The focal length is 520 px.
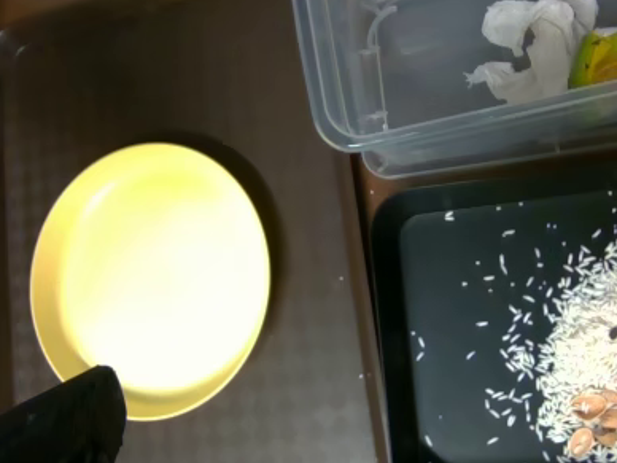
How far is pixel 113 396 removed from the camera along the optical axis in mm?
98

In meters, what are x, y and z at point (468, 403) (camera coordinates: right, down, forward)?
(0.096, 0.103, 0.300)

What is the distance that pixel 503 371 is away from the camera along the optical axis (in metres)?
0.294

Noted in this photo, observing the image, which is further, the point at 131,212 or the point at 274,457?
the point at 131,212

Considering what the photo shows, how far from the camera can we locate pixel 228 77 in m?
0.381

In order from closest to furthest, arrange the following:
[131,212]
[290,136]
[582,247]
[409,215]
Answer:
[582,247]
[409,215]
[290,136]
[131,212]

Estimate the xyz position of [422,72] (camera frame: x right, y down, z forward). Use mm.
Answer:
(75, -104, 330)

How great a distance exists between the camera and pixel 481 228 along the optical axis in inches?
12.07

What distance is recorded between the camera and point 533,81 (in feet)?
0.923

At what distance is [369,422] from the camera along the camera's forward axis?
319mm

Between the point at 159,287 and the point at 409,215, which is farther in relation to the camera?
the point at 159,287

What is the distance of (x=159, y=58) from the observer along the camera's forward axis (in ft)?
1.325

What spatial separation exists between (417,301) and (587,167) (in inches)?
5.08

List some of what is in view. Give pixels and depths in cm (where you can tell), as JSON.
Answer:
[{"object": "clear tub", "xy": [328, 70]}, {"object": "black tray", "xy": [455, 260], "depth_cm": 31.0}, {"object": "crumpled tissue", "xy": [541, 35], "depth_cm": 27.1}]

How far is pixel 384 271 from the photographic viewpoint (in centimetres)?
32.2

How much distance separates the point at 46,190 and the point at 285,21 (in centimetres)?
22.7

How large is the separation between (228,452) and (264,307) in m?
0.099

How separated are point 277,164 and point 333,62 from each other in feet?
0.355
